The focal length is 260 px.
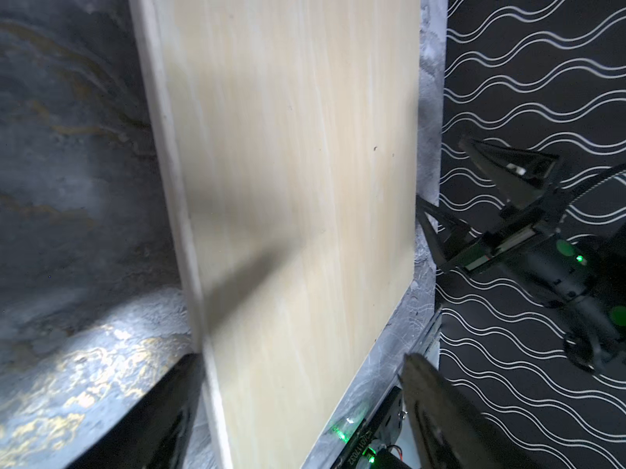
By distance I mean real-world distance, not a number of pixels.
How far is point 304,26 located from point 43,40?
0.104 metres

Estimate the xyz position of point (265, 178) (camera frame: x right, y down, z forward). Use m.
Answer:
(-0.022, -0.025, 0.121)

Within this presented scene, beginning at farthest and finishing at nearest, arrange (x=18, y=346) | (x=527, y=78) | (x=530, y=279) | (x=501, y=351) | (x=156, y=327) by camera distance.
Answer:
(x=501, y=351) > (x=527, y=78) > (x=530, y=279) > (x=156, y=327) > (x=18, y=346)

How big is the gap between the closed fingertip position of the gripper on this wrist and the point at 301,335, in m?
0.060

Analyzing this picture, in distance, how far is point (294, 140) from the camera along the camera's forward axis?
13.2 cm

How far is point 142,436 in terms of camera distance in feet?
0.224

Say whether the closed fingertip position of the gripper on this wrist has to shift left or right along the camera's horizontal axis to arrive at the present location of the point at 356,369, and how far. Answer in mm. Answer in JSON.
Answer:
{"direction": "right", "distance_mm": 39}

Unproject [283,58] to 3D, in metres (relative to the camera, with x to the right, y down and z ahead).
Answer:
(-0.014, -0.077, 0.119)

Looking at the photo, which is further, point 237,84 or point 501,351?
point 501,351

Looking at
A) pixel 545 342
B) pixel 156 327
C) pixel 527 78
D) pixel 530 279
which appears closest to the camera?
pixel 156 327

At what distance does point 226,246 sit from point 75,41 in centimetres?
8.3

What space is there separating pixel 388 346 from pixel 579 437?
348 mm

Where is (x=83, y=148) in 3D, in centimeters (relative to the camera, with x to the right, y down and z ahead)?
(-8.2, -2.9, 9.1)

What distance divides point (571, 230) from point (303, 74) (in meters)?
0.437

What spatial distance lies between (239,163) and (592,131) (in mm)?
456

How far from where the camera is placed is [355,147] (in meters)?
0.182

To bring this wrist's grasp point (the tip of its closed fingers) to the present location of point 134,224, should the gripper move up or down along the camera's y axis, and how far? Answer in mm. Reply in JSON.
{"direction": "up", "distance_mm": 50}

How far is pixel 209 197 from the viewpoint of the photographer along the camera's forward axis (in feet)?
0.329

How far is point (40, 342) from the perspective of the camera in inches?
3.58

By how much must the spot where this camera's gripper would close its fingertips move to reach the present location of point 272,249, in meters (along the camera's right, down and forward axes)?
(-0.018, -0.039, 0.033)

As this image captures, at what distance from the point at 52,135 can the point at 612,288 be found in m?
0.368

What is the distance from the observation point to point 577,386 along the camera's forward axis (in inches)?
15.90

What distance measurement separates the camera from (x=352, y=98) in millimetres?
173

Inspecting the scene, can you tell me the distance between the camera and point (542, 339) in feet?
1.378

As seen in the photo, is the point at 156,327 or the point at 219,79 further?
the point at 156,327

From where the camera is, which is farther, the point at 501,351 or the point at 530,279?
the point at 501,351

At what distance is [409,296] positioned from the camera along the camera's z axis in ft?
1.219
